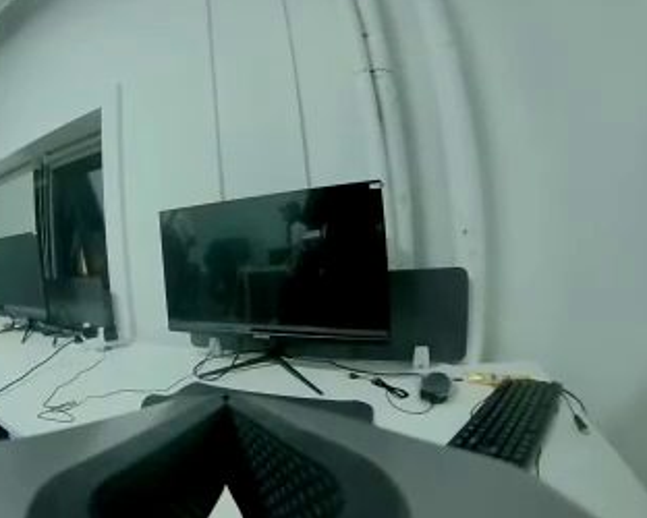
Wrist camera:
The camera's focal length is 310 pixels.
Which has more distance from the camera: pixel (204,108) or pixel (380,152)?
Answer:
That would be pixel (204,108).
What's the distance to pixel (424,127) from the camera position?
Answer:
89 cm, roughly.
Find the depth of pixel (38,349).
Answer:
Close to 86 cm.
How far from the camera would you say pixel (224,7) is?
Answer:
The camera is 97 cm from pixel (224,7).
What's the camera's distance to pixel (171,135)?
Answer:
Maybe 105 cm.
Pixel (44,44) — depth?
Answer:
Roughly 115 cm from the viewpoint.
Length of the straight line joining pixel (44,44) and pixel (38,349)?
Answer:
Just about 181 cm.
